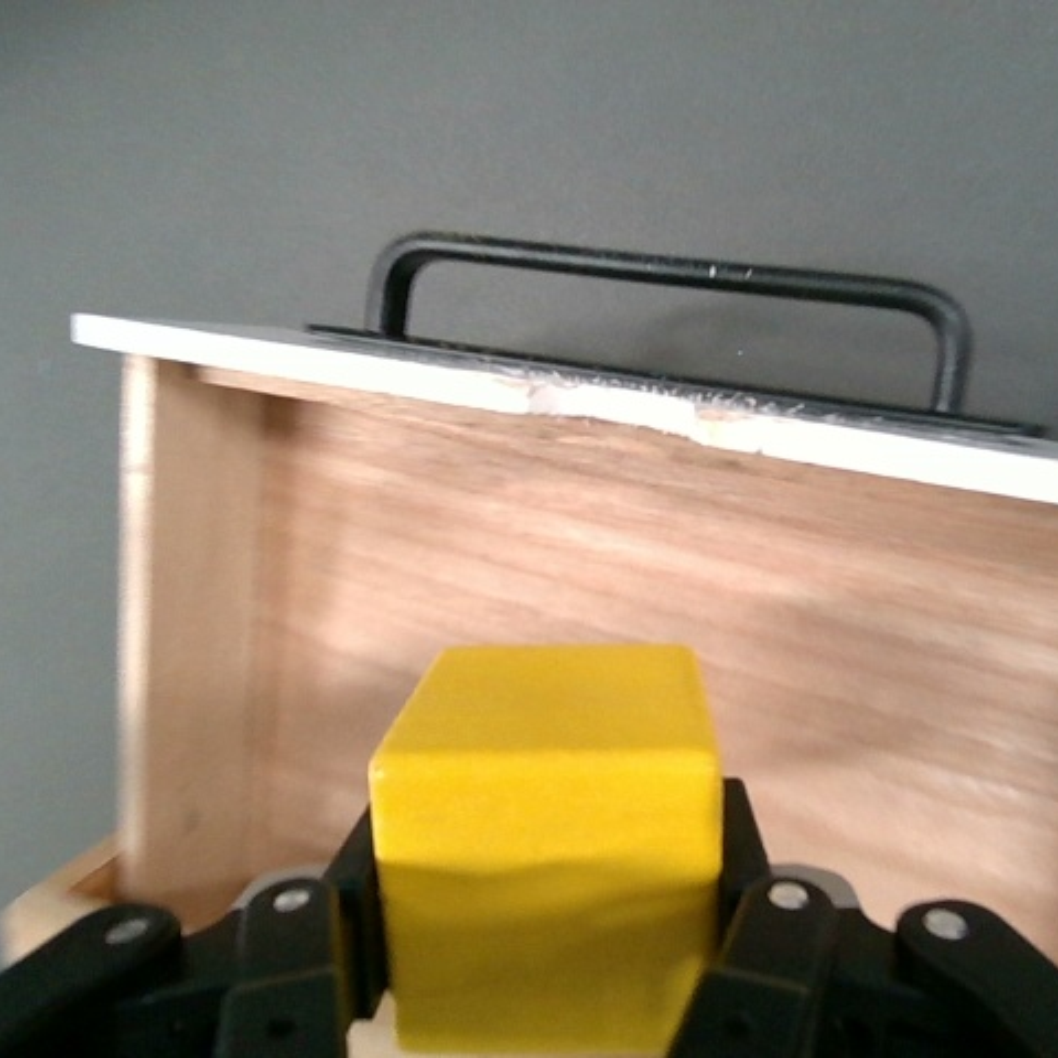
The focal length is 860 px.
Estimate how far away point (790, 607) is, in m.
0.275
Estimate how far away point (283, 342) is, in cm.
23.7
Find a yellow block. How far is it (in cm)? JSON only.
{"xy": [547, 776], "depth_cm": 11.7}
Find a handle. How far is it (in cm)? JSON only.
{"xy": [415, 252], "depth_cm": 25.0}
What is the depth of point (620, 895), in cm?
12.0
